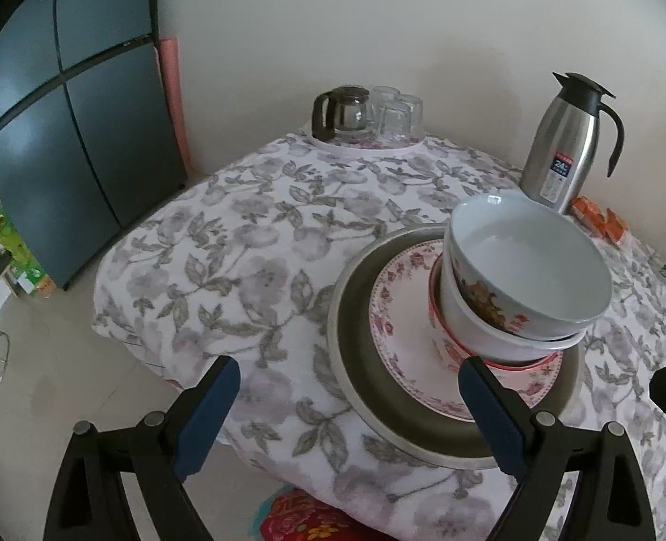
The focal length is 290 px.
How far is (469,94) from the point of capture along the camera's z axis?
0.524 metres

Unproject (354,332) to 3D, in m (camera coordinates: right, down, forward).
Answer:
(0.016, 0.047, 0.214)

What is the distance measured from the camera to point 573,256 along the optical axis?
14.3 cm

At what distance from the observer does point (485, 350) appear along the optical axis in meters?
0.144

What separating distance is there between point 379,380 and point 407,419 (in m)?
0.034

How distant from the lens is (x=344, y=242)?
357 mm

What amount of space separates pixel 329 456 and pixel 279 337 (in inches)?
4.84

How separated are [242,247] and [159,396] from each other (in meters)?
0.573

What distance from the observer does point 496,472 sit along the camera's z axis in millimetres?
170

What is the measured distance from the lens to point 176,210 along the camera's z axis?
42.6cm

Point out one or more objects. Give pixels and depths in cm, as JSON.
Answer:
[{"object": "white bowl", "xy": [502, 337], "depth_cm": 12.5}, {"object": "wide metal tray", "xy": [348, 332], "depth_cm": 21.4}, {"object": "pink-patterned plate", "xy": [395, 332], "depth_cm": 23.3}, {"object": "top bowl", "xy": [530, 262], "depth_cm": 15.9}]

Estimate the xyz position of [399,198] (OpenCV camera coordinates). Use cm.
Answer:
(10.1, -11.1, 42.5)

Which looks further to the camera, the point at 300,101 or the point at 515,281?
the point at 300,101

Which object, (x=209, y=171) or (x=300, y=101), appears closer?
(x=300, y=101)

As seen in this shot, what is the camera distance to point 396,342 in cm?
22.6

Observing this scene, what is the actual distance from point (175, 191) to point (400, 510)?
1508mm

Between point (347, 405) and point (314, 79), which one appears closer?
point (347, 405)

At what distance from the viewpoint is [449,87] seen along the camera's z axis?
541mm
